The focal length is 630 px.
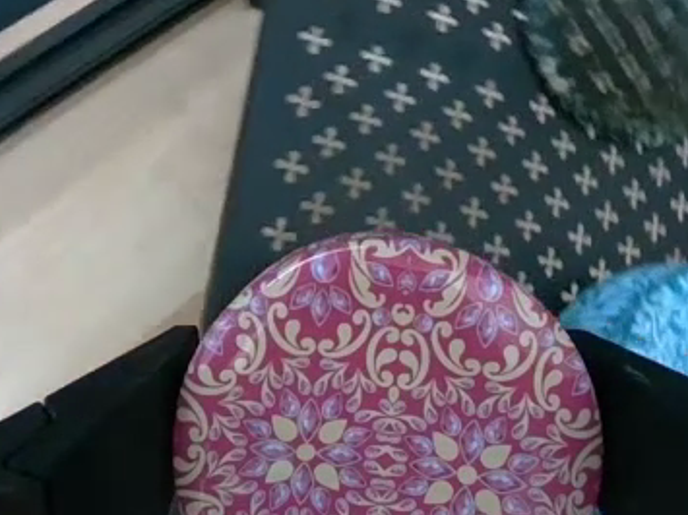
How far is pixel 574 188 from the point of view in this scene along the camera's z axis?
169 millimetres

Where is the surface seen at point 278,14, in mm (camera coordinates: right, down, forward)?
(-16, -58, 147)

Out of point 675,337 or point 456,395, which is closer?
point 456,395

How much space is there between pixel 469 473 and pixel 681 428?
2.7 centimetres

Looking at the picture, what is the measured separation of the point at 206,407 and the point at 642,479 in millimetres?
58

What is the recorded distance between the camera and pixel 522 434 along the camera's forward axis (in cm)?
8.5

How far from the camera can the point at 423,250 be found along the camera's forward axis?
8.4 centimetres

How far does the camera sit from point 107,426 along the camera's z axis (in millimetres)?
70

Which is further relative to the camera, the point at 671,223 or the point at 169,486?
the point at 671,223

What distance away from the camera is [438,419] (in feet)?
0.280

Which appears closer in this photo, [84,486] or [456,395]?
[84,486]

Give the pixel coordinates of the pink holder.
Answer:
(388, 413)

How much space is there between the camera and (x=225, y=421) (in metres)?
0.086

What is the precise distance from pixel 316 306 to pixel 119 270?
19.6 cm

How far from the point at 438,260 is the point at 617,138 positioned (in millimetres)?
115

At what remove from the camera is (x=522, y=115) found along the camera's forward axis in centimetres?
16.6

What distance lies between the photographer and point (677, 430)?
0.076 m

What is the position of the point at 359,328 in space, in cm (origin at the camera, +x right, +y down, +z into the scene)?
(0.2, 0.9, 8.5)
